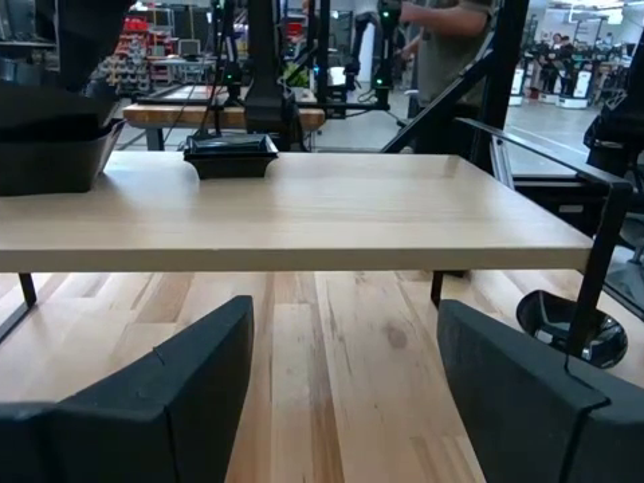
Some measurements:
| 3D dist the surface at column 219, row 344 to the surface at column 0, row 294 | 19.1in. |
| 3D distance between the surface at column 297, row 307 and the surface at column 549, row 372 | 15.0in. |
| the surface at column 293, row 360 distance from lens | 14.5in. |
| depth to the surface at column 219, row 344 | 3.0in. |
| depth difference (the surface at column 0, row 294 farther than the surface at column 330, row 419) | 5.2in. |
| the surface at column 297, row 307 camera distance | 17.4in. |
| the surface at column 285, row 454 to the surface at column 330, row 419 dist | 1.7in. |
